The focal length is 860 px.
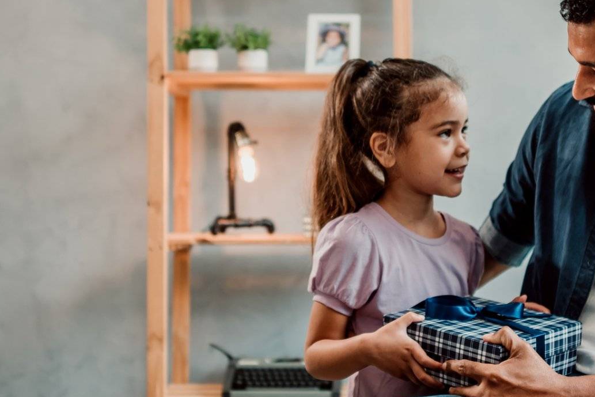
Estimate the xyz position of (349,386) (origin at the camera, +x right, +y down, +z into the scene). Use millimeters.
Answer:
(97, 344, 1587)

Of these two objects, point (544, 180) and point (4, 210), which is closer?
point (544, 180)

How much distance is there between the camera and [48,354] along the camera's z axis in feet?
8.39

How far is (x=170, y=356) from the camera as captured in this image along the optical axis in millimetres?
2563

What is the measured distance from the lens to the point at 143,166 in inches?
98.7

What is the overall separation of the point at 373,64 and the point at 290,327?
1.09 meters

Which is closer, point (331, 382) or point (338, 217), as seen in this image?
point (338, 217)

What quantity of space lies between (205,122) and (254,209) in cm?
29

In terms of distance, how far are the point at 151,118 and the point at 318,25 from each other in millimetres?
495

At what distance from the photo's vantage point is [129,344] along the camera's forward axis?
2.53 m

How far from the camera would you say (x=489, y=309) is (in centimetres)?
134

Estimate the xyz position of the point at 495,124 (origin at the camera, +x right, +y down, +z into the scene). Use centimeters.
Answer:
(56, -21, 241)

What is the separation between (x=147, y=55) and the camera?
2.50 metres

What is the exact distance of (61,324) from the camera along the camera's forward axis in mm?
2554

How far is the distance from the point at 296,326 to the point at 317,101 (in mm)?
647

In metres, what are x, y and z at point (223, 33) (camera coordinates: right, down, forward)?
(-0.21, -0.47, 2.48)

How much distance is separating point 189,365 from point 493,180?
102 centimetres

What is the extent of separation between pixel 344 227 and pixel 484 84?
1.11 m

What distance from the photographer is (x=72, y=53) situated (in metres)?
2.53

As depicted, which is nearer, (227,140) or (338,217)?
(338,217)

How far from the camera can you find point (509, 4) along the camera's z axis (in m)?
2.40
